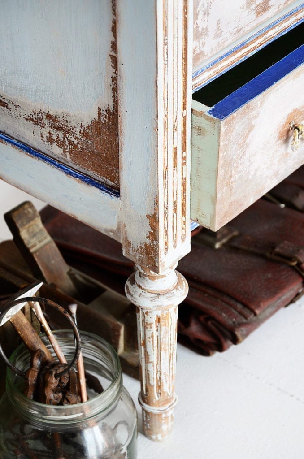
How far from the camera would you say the spot at (253,387) is, in centimeters?
The spot at (253,387) sits about 119.1cm away.
How far is the clear glass jar rim located at (68,409) located from the turned wooden leg located at (157,344), in centimeters?
My estimate is 13.0cm.
Can you see whether the spot at (173,176) or the turned wooden leg located at (157,344) is farther from the camera?
Looks like the turned wooden leg located at (157,344).
Which lies at a shorter distance from the camera: the clear glass jar rim located at (68,409) or the spot at (113,276)?
The clear glass jar rim located at (68,409) sits closer.
